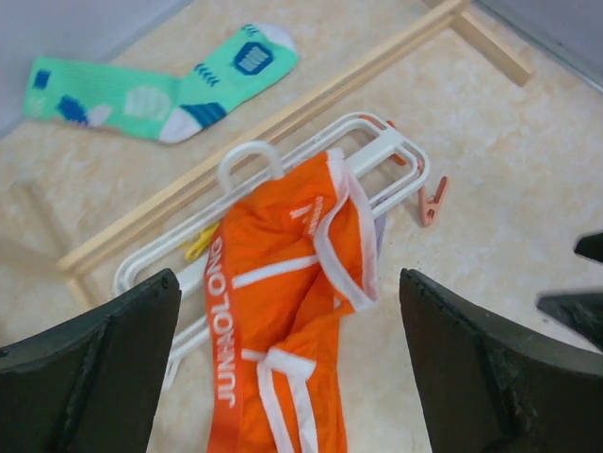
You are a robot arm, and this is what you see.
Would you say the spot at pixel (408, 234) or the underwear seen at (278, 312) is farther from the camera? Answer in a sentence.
The spot at pixel (408, 234) is deeper.
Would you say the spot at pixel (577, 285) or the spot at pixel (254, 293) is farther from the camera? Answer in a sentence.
The spot at pixel (577, 285) is deeper.
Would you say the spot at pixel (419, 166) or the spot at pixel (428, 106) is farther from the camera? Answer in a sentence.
The spot at pixel (428, 106) is deeper.
